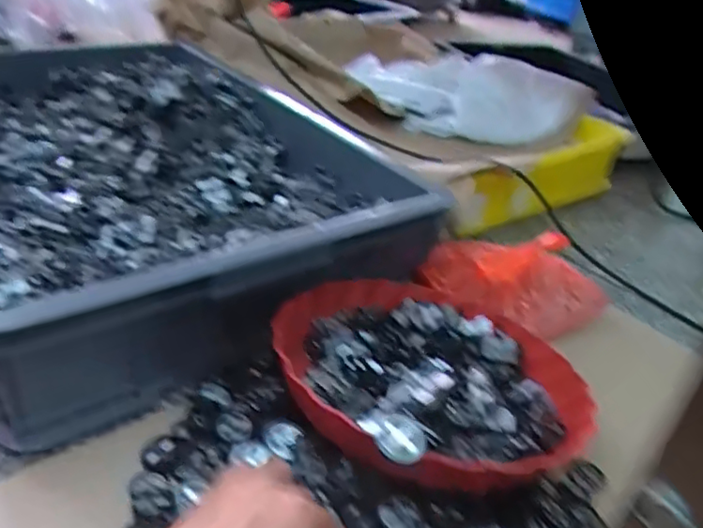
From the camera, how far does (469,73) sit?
100.9 centimetres

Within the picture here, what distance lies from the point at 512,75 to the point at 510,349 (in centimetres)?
60.5

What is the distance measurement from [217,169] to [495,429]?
1.567ft

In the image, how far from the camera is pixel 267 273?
19.26 inches

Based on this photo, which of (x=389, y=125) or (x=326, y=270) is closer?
(x=326, y=270)

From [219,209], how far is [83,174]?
155 mm

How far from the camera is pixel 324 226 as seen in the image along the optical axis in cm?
53.0

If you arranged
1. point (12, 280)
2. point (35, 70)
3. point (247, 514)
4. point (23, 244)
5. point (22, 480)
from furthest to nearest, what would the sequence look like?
point (35, 70) > point (23, 244) > point (12, 280) > point (22, 480) > point (247, 514)

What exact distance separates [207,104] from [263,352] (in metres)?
0.387

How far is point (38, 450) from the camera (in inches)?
17.65

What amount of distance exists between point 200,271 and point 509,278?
0.963 ft

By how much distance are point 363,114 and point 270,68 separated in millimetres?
153

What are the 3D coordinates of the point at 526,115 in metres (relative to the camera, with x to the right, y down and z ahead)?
(0.264, -0.225, 0.957)

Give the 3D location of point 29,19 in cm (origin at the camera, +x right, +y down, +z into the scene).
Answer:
(-51.3, -39.0, 101.0)

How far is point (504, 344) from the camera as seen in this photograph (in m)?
0.547

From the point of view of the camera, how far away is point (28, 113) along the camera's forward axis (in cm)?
83.9

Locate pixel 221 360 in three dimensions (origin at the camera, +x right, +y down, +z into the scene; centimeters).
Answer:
(-11.0, 8.1, 53.4)

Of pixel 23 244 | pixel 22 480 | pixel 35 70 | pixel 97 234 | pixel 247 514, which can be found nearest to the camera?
pixel 247 514

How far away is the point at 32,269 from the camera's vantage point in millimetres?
547

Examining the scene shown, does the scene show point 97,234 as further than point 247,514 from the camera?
Yes

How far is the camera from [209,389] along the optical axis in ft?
1.676

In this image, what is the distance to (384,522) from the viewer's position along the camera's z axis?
40.2cm

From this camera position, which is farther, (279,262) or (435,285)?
(435,285)
